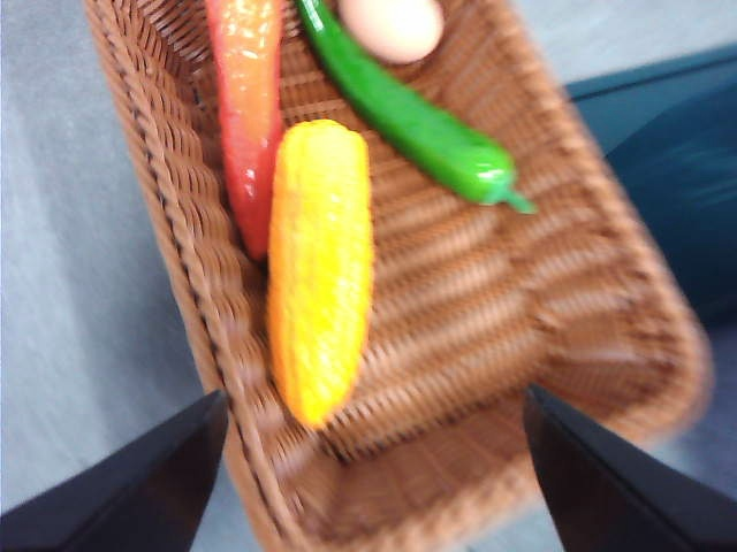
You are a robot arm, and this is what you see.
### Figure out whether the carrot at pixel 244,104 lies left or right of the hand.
Left.

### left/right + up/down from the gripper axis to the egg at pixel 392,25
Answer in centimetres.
0.7 cm to the right / 9.8 cm up.

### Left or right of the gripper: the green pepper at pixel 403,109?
Right.

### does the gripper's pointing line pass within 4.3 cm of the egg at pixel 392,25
No.

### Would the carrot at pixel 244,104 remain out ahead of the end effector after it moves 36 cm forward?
No.

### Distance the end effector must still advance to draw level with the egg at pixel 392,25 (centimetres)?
Around 20.3 cm.

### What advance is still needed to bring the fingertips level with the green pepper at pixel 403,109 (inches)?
Around 7.2 in.

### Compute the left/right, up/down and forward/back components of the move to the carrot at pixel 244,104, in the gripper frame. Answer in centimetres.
6.4 cm to the left / 6.1 cm up / 15.6 cm forward.

